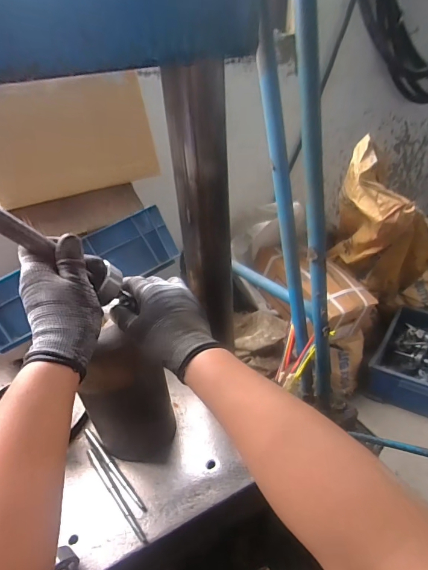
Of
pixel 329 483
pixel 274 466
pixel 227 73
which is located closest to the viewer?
pixel 329 483

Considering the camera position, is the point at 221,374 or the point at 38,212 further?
the point at 38,212

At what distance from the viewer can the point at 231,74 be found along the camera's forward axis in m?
1.04

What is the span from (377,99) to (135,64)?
1171mm

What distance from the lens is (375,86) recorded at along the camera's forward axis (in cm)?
121.5

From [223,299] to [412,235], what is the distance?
29.28 inches

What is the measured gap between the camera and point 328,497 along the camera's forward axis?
0.23m

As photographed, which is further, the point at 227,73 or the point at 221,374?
the point at 227,73

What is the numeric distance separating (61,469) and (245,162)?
100.2cm

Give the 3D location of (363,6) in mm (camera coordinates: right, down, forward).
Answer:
(386, -682, 1065)

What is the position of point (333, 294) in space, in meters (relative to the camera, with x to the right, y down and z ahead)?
(0.360, 0.040, 1.069)

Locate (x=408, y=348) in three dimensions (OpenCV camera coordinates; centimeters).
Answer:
(66.2, 22.2, 116.2)

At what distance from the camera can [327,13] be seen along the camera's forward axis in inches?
42.51

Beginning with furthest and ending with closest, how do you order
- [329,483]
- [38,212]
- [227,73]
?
1. [227,73]
2. [38,212]
3. [329,483]

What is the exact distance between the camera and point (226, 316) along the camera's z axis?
54.8cm

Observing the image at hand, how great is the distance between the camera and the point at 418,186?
158.3cm

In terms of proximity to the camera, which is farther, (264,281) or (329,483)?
(264,281)

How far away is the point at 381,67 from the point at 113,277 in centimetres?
112.7

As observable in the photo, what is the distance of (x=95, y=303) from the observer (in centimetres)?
37.9

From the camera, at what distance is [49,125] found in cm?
71.7

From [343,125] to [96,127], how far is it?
0.84m

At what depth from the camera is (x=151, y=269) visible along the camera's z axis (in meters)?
0.78

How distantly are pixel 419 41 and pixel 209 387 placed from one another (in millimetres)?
1267
